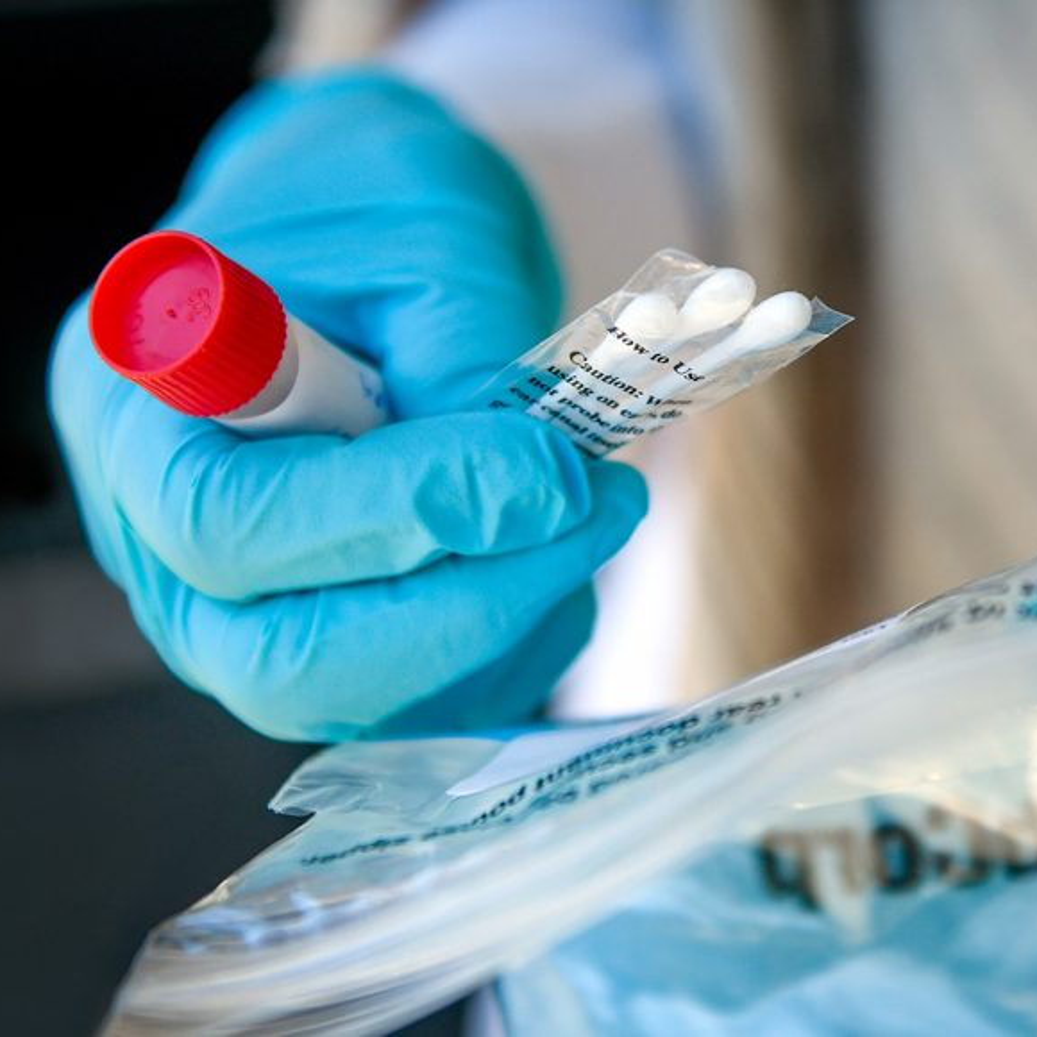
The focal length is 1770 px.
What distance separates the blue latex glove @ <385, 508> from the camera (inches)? 10.7 inches
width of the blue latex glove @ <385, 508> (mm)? 94 millimeters
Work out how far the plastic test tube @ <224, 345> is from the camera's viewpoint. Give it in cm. 24.8 centimeters
